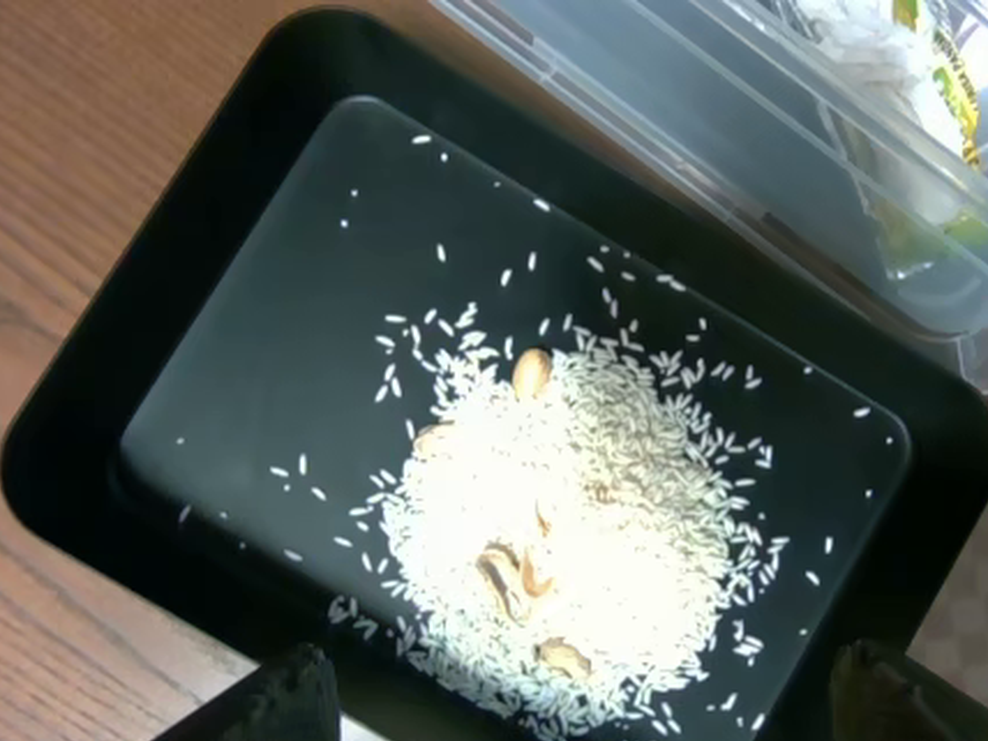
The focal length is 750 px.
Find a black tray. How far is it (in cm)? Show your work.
Pixel: (213, 377)
Endpoints: (353, 717), (664, 203)
Apparent size = sqrt((664 - 353)^2 + (717 - 203)^2) = 601 px
True size: about 19.3 cm
Distance = focal length * true size / apparent size = 750 * 19.3 / 601 = 24.1 cm
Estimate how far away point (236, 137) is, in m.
0.238
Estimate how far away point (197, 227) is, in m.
0.242
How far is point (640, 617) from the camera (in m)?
0.266
